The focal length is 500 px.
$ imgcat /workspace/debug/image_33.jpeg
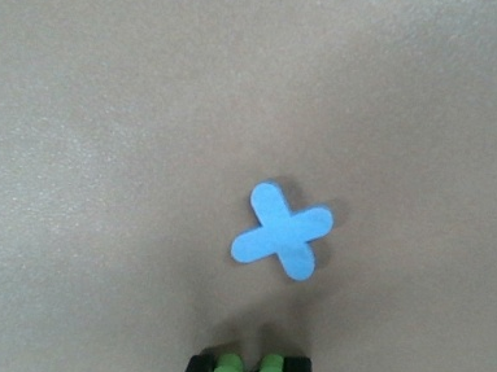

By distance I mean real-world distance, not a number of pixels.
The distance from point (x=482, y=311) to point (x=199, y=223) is 3.5 inches.
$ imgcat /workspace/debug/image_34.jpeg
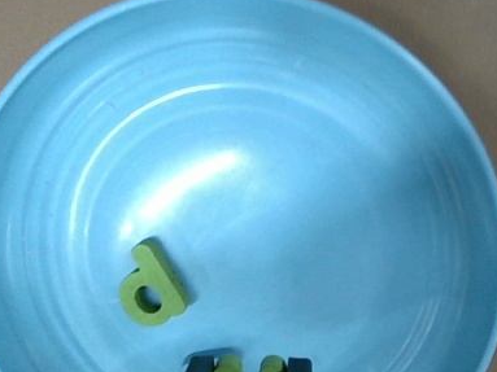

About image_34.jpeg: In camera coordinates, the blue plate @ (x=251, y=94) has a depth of 7.4 inches.
